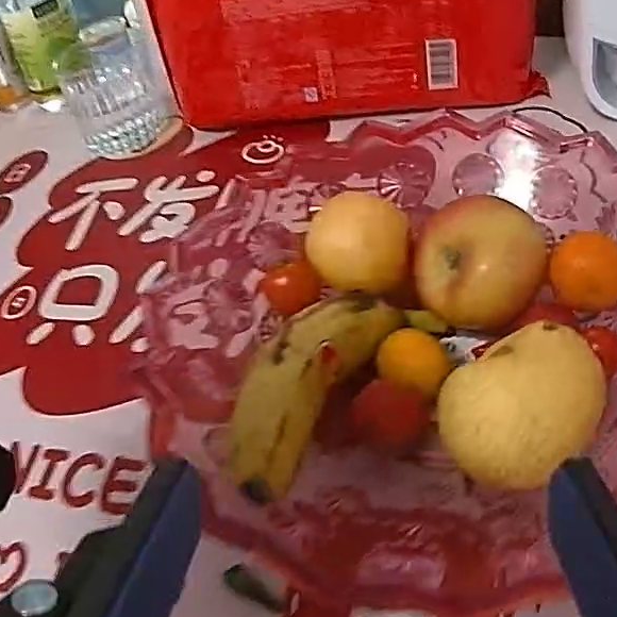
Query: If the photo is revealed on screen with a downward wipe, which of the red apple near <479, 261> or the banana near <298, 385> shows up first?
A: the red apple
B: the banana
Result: A
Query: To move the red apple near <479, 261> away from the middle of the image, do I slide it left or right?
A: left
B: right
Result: B
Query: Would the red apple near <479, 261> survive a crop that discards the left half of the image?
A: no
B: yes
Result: B
